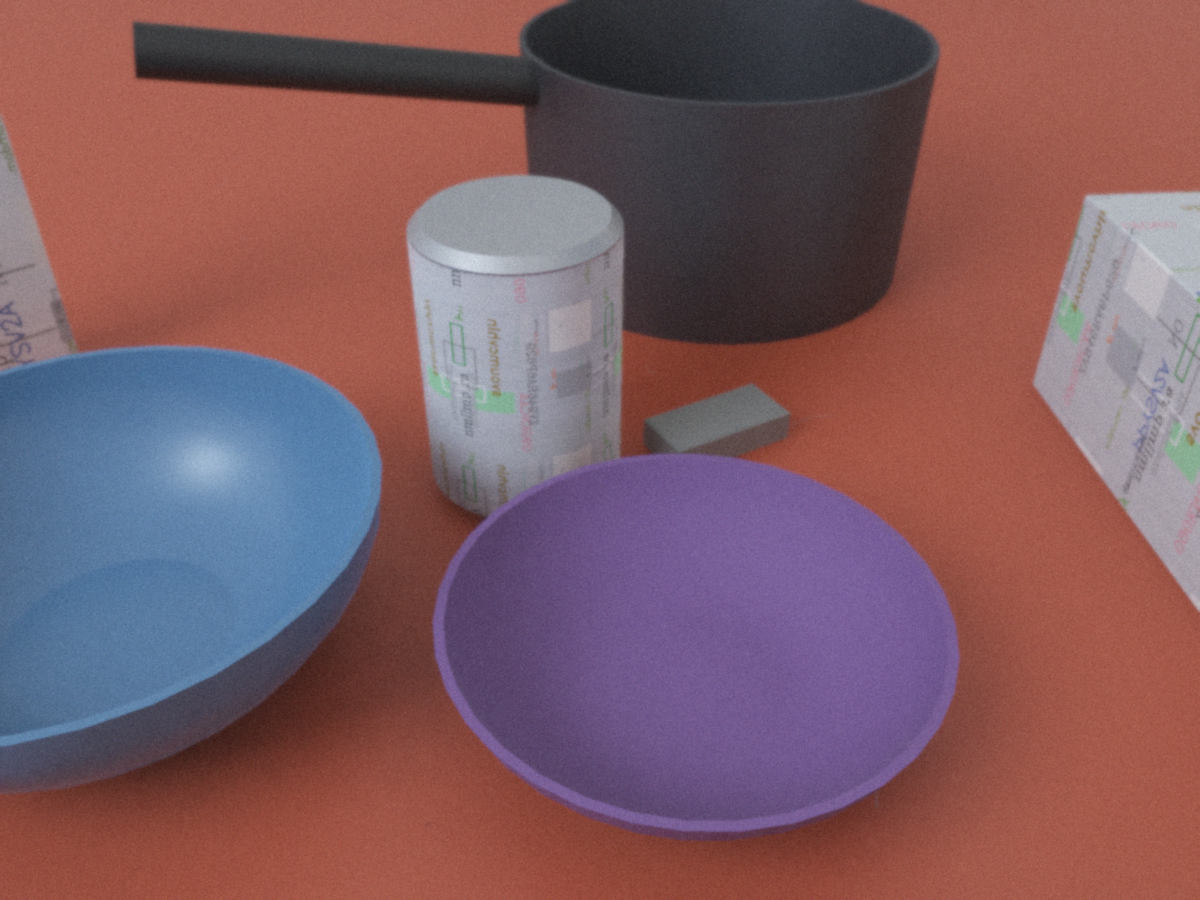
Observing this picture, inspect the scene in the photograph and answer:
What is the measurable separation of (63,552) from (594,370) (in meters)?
0.199

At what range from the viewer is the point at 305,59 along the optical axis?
1.486ft

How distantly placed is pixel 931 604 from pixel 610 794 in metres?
0.110

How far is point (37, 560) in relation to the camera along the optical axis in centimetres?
38.3

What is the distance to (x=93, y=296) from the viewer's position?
0.553 m

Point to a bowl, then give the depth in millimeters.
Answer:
[695,645], 355 millimeters

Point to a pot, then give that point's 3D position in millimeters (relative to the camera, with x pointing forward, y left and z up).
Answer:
[676, 172], at (467, -33, 119)

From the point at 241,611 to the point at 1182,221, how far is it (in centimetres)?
37.2

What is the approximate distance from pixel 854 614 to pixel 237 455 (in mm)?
227

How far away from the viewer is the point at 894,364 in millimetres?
502

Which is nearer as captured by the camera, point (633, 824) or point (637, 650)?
point (633, 824)

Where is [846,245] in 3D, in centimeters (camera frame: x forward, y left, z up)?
(50.1, -11.3, 9.4)

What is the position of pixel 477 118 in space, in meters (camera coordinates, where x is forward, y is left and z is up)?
(0.763, 0.086, 0.232)

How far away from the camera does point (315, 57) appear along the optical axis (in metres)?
0.455

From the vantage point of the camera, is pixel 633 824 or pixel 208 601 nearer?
pixel 633 824

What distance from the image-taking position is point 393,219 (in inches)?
24.72

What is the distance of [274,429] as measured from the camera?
0.398 m

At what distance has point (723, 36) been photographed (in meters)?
0.619
